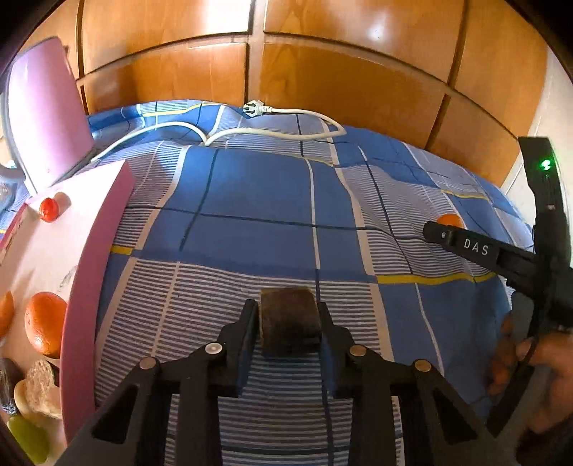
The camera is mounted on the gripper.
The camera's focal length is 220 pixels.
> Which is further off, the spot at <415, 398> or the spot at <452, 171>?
spot at <452, 171>
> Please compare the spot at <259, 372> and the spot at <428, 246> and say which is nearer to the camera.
spot at <259, 372>
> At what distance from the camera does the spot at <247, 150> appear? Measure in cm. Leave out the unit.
22.0
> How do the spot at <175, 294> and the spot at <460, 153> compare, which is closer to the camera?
spot at <175, 294>
